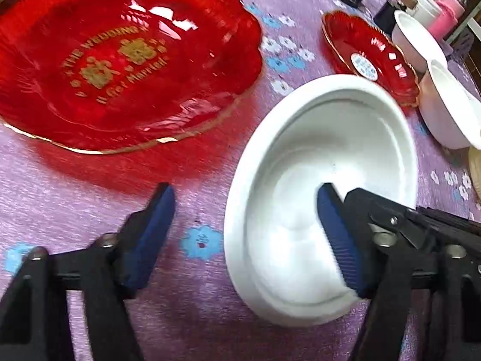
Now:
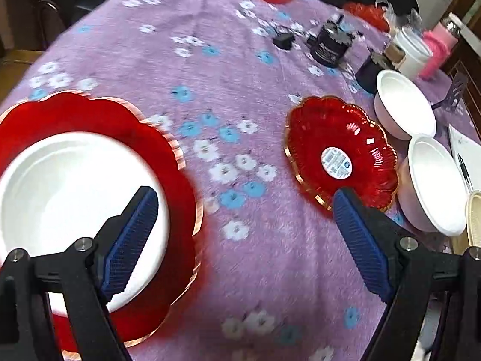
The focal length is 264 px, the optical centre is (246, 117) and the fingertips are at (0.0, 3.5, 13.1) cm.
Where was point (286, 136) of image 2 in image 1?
[322, 32]
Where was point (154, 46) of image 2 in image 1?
out of view
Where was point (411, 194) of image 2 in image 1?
[434, 99]
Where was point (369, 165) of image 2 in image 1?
[393, 75]
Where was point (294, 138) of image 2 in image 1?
[329, 32]
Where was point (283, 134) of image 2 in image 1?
[318, 32]
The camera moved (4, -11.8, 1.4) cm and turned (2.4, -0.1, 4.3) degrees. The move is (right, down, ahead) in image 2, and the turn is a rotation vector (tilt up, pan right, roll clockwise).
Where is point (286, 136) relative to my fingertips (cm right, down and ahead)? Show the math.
In image 1: (322, 32)
Lens distortion: too large to triangulate
Depth by eye ≈ 27.1 cm
Right of the camera = (x - centre x) * depth / focal length = (286 - 246) * 27.1 / 264 = 4.1 cm
Down from the camera = (y - centre y) * depth / focal length = (136 - 117) * 27.1 / 264 = 2.0 cm
Offset = (right, down, depth) - fingertips = (4.1, 2.0, 27.1) - (0.0, 3.5, 13.1) = (4.1, -1.5, 14.0) cm
Between the fingers? no
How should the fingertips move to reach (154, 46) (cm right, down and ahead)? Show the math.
In image 1: out of view, so can't triangulate
Depth by eye ≈ 32.1 cm
Right of the camera ≈ -11.9 cm
Down from the camera ≈ -9.2 cm
Offset = (right, down, depth) - fingertips = (-11.9, -9.2, 32.1) - (0.0, 3.5, 13.1) = (-11.9, -12.7, 19.0) cm
Between the fingers? no
